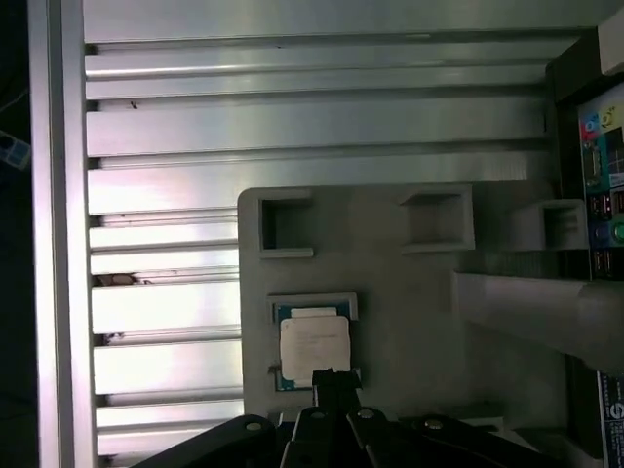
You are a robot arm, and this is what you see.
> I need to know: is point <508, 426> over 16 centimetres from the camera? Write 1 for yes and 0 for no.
1
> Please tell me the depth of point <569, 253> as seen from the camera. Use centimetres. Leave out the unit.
25.1
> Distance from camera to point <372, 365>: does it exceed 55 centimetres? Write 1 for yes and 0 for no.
0
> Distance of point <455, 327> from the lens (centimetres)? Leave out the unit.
25.7
